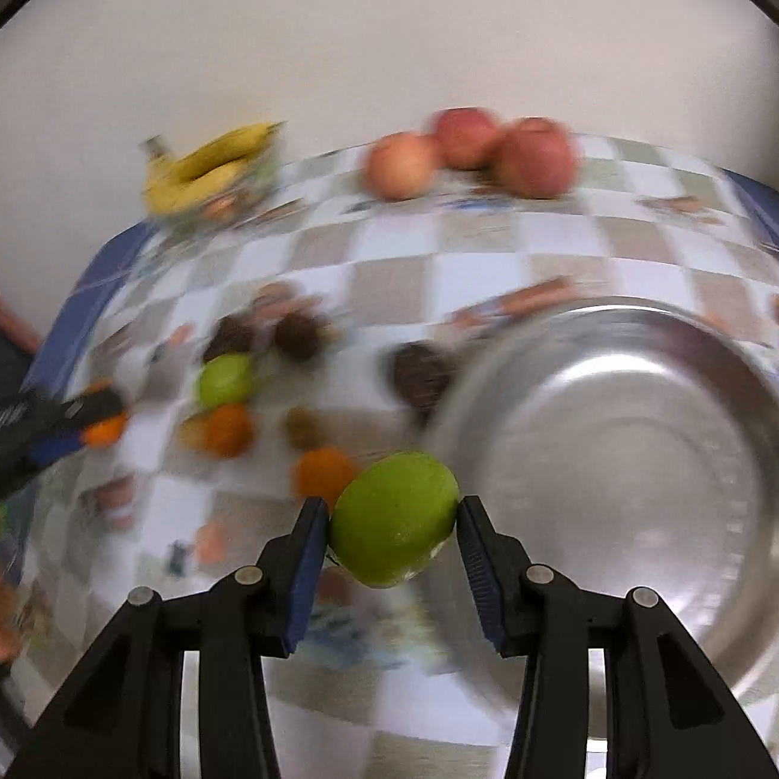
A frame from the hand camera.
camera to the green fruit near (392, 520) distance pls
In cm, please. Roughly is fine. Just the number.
11
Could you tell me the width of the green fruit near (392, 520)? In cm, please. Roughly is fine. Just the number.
5
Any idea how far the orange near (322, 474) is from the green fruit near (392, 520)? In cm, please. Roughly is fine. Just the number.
7
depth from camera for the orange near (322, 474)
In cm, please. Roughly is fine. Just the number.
18
